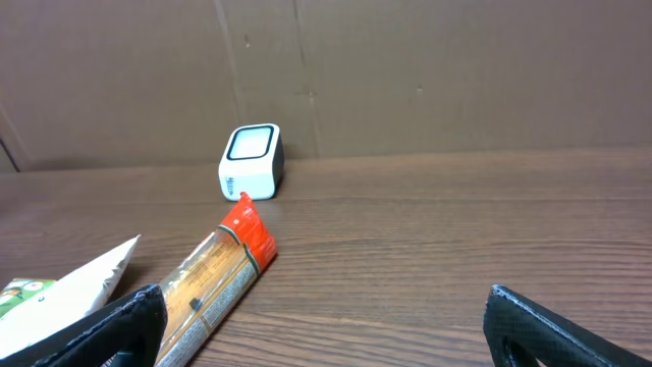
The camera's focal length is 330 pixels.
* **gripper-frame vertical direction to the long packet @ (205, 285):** down
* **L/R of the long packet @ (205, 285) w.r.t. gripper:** left
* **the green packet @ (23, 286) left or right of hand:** left
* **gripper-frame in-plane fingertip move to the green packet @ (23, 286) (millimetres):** left: 330 / down: 183
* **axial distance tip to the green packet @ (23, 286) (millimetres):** 205
